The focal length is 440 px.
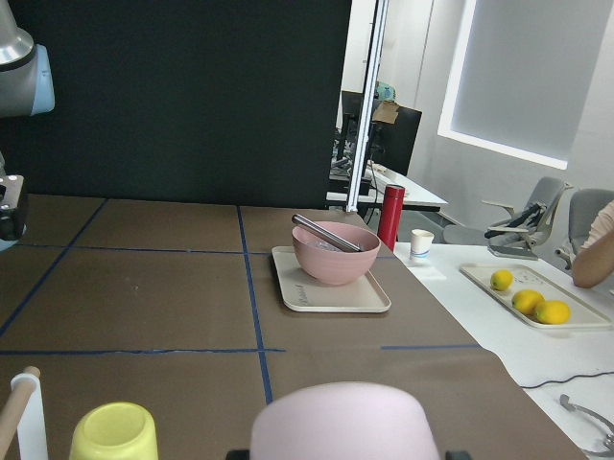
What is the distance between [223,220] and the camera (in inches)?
50.77

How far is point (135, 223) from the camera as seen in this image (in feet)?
3.91

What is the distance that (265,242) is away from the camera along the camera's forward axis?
1163 millimetres

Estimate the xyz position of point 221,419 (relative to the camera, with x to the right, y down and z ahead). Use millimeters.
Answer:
(-111, 243, 564)

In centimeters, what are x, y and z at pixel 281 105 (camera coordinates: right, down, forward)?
(-8.2, -37.9, 137.0)

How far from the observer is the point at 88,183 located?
1.34 meters

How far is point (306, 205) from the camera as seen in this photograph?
1.50m

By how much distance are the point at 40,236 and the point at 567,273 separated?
167.0 cm

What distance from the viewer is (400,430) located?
0.400 feet

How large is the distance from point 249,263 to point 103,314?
35.4cm

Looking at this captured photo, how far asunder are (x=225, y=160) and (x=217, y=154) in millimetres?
32

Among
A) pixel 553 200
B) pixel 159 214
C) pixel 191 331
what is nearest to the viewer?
pixel 191 331

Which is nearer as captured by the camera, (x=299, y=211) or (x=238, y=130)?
(x=238, y=130)

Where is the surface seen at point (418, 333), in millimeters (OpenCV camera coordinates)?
(205, 194, 823)

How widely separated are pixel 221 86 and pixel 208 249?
0.53 m

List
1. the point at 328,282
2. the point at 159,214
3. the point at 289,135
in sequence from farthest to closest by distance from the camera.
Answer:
1. the point at 289,135
2. the point at 159,214
3. the point at 328,282

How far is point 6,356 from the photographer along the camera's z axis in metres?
0.63

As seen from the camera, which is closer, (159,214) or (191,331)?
(191,331)

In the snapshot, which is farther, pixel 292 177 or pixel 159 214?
pixel 292 177

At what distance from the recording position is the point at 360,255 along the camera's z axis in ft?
2.95

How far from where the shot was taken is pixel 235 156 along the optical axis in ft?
4.58

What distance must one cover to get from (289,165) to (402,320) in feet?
2.42

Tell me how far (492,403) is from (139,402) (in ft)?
1.64
